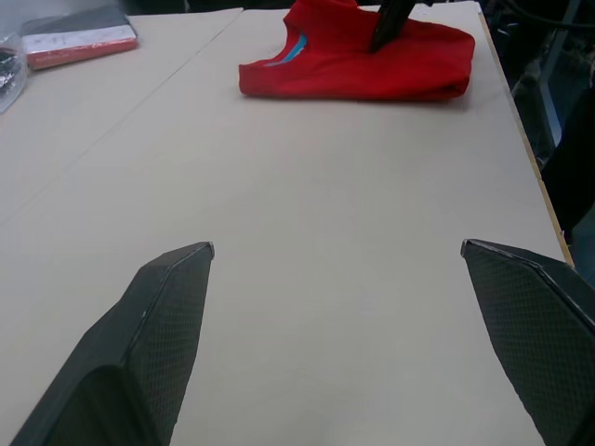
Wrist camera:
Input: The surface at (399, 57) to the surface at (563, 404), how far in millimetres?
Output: 404 mm
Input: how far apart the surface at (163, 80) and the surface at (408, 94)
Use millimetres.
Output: About 325 mm.
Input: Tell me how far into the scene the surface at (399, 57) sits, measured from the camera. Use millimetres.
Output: Looks like 400 mm.
